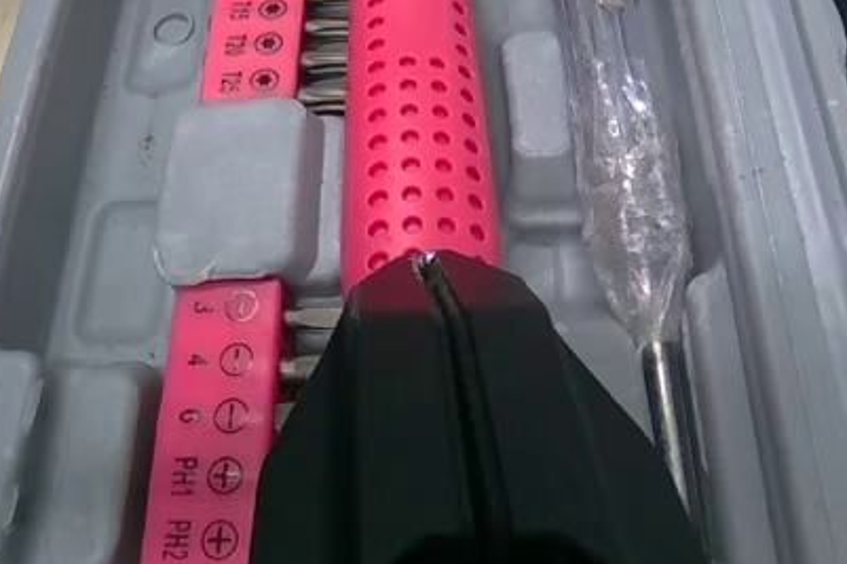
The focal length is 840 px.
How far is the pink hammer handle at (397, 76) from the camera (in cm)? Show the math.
Physical size ≈ 2.1 cm
Edges: (347, 76), (478, 76)
Size in the image = 478 − 347 = 131 px
Depth = focal length × physical size ÷ size in the image = 840 × 2.1 ÷ 131 = 13.5 cm
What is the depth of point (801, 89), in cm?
12.6
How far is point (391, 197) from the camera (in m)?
0.12
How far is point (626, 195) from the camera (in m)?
0.13
